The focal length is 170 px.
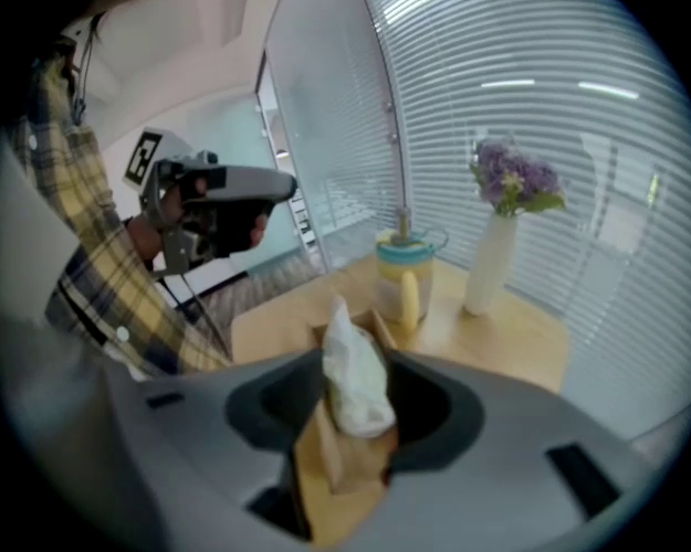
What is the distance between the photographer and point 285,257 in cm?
246.5

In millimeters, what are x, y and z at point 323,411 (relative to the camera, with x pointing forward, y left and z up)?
(162, 26, -157)

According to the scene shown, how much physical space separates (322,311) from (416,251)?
9.78 inches

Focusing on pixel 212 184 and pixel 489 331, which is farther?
pixel 489 331

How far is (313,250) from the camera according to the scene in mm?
2661

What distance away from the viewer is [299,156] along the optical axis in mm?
1001

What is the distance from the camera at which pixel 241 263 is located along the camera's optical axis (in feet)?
7.247

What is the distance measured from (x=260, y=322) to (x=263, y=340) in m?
0.062

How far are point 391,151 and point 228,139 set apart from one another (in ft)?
7.184

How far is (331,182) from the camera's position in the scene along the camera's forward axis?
0.828 meters

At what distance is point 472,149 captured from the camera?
0.255 m

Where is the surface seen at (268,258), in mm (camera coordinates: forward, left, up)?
(2352, 1159, 252)

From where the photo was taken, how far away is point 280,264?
2.482 meters

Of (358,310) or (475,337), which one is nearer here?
(475,337)

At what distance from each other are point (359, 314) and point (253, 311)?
0.317 meters

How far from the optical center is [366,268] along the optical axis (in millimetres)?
501

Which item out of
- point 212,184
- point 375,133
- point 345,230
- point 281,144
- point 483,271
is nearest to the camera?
point 212,184

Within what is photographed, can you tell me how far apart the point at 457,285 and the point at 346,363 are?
34.7cm

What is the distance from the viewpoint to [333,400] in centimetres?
16.7

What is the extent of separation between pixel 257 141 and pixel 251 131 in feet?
0.486

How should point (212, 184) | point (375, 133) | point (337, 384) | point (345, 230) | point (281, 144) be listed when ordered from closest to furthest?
point (212, 184), point (337, 384), point (375, 133), point (345, 230), point (281, 144)

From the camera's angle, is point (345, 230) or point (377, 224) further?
point (345, 230)

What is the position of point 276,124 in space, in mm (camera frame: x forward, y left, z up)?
(1588, 890, 1952)
